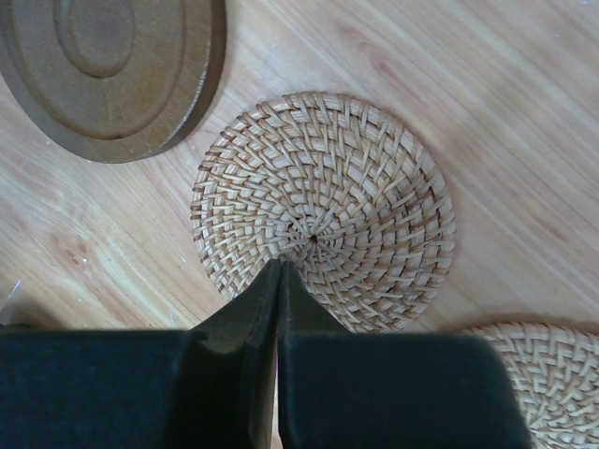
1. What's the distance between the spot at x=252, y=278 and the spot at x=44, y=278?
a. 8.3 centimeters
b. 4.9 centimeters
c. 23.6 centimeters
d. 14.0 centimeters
d
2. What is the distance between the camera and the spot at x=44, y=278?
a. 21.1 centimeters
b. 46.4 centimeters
a
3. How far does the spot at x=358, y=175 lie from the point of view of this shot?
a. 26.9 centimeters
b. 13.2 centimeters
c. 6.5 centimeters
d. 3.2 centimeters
b
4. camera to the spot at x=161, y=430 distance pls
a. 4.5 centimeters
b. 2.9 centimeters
b
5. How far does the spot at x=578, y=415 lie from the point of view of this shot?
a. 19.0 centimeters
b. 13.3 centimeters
b
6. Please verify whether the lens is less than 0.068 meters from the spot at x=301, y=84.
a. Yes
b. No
b
